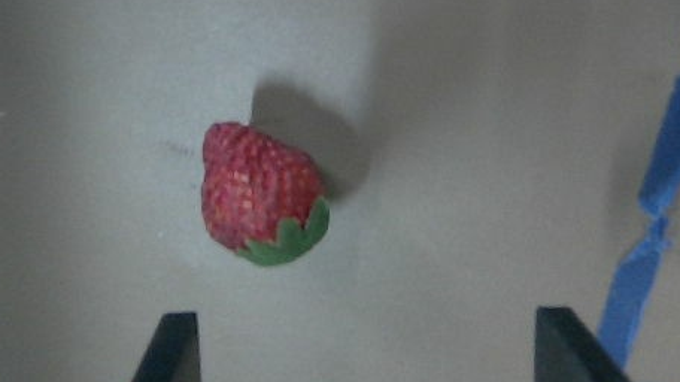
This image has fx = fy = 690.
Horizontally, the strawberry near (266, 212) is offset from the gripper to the left.
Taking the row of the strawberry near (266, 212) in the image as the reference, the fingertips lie below it.
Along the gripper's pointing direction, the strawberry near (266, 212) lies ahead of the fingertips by 0.017 metres.
